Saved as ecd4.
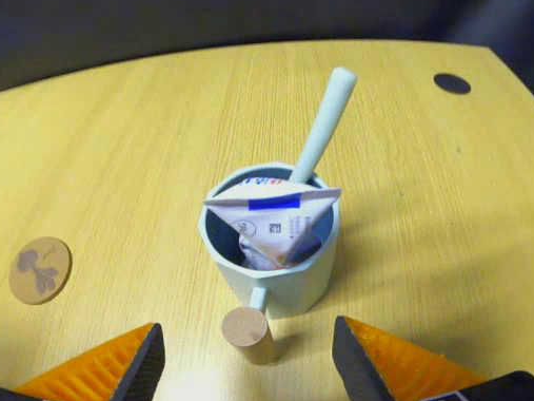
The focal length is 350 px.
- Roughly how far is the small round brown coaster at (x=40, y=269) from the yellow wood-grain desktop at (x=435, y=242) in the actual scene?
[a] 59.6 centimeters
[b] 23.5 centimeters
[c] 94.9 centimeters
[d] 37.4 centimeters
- [d] 37.4 centimeters
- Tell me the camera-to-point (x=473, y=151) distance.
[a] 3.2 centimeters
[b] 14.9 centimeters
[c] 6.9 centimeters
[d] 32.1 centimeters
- [d] 32.1 centimeters
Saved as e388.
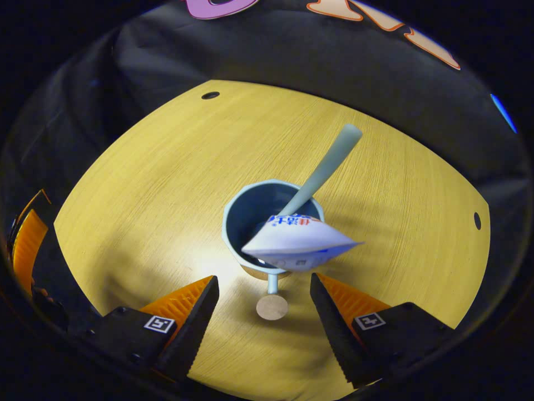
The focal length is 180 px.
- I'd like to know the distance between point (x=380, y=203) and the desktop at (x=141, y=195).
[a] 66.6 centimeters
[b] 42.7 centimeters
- [b] 42.7 centimeters
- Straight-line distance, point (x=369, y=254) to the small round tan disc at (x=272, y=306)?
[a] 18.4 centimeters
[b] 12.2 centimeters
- [a] 18.4 centimeters
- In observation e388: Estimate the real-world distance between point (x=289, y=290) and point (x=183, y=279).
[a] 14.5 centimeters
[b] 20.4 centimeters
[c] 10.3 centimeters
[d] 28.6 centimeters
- [a] 14.5 centimeters
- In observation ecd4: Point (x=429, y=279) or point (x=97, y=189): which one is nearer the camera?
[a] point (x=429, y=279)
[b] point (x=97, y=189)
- [a] point (x=429, y=279)
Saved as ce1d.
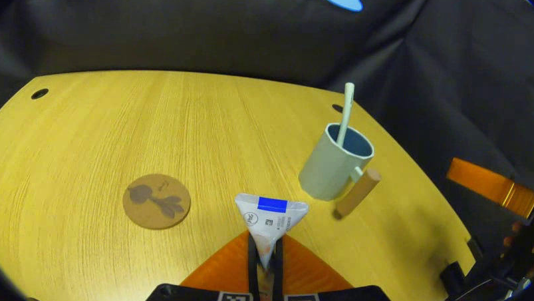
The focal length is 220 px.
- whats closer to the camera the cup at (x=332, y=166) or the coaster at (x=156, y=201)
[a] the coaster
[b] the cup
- [a] the coaster
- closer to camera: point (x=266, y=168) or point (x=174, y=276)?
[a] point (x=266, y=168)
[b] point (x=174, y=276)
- [b] point (x=174, y=276)
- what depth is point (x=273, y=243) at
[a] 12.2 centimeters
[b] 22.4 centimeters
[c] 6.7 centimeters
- [a] 12.2 centimeters
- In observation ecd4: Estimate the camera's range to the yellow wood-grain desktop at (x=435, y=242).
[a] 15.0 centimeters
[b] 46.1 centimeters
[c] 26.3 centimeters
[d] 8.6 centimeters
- [c] 26.3 centimeters
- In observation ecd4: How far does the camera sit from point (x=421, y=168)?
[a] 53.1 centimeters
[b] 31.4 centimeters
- [b] 31.4 centimeters
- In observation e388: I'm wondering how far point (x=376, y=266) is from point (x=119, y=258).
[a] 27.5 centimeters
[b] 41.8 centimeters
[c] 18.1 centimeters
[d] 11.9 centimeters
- [b] 41.8 centimeters
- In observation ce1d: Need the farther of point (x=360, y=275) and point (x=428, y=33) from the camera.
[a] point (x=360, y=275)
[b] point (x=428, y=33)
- [b] point (x=428, y=33)
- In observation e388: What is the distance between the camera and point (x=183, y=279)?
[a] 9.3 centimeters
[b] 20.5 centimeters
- [b] 20.5 centimeters
